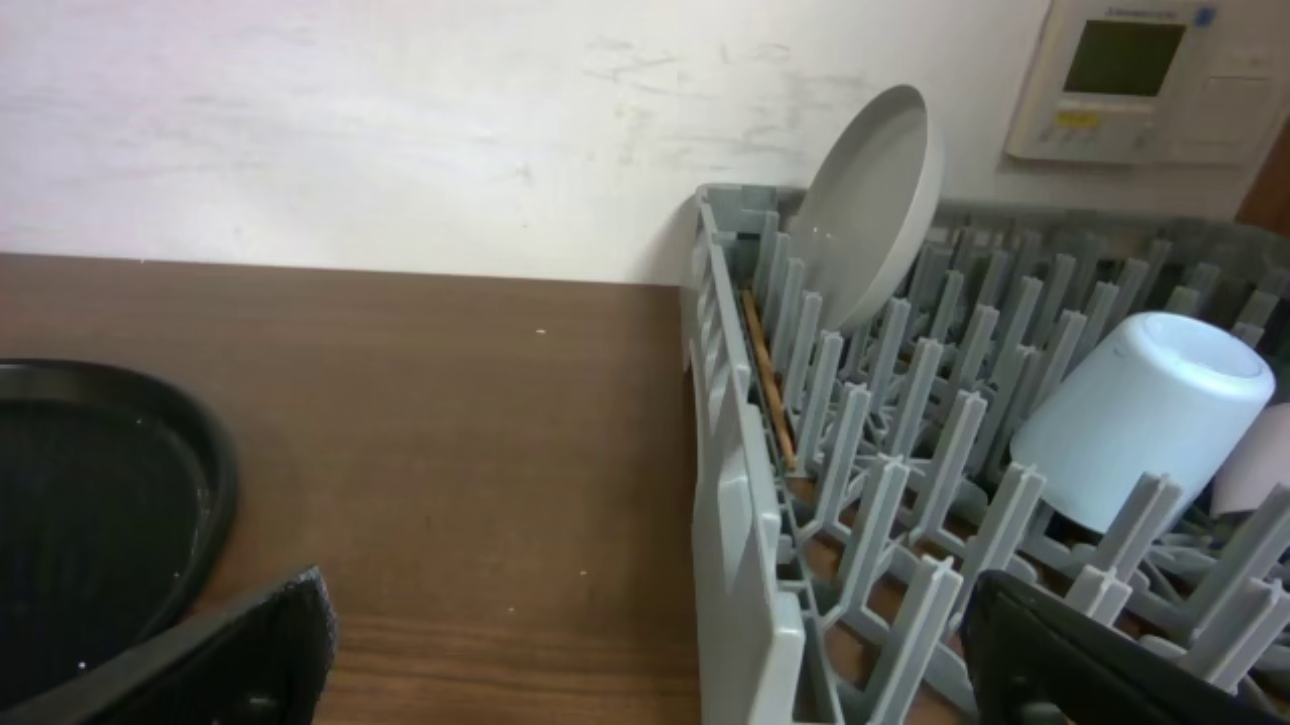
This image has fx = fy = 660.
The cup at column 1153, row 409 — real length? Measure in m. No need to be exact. 0.10
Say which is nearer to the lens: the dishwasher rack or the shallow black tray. dishwasher rack
